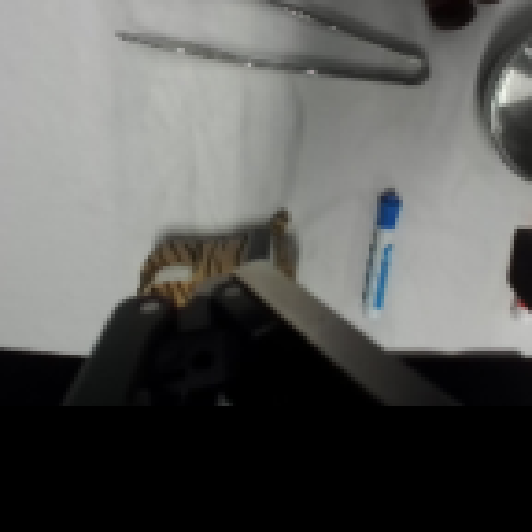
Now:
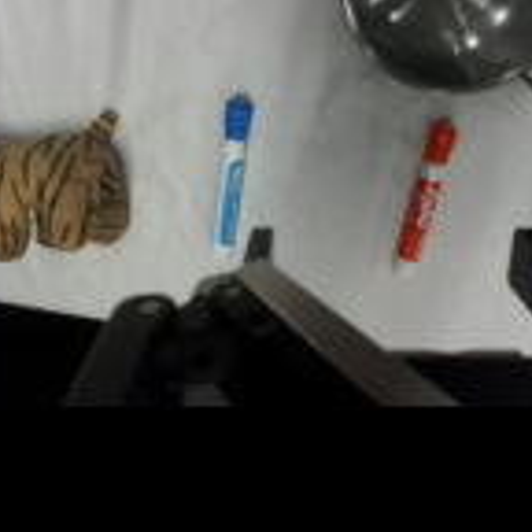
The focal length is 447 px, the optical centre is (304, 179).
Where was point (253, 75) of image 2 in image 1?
[400, 176]
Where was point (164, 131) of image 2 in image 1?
[326, 223]
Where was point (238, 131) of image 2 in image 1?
[388, 219]
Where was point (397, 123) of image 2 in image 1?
[515, 203]
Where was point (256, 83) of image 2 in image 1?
[403, 181]
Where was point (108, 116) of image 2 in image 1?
[282, 215]
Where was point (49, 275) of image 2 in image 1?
hidden
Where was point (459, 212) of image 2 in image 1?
out of view
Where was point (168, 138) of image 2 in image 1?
[328, 228]
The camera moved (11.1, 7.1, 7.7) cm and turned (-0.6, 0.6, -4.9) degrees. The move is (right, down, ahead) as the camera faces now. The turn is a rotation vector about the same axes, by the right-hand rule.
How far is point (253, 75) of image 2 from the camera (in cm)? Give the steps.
In image 1: (400, 176)
Lens distortion: small
Without the rotation = (400, 176) rotated by (0.6, -0.6, 4.9) degrees = (395, 179)
Disparity in x = 395 - 253 = 142 px
Pixels from centre = 395 - 304 = 91 px
Depth = (focal length * move right - pixels from centre * move ahead) / disparity = (447 * 11.1 - 91 * 7.7) / 142 = (4961.7 - 700.7) / 142 = 4261 / 142 = 30.0 cm
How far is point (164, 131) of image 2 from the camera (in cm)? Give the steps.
In image 1: (326, 223)
Lens distortion: small
Without the rotation = (326, 223) rotated by (0.6, -0.6, 4.9) degrees = (318, 220)
Disparity in x = 318 - 164 = 154 px
Pixels from centre = 318 - 304 = 14 px
Depth = (focal length * move right - pixels from centre * move ahead) / disparity = (447 * 11.1 - 14 * 7.7) / 154 = (4961.7 - 107.8) / 154 = 4853.9 / 154 = 31.5 cm
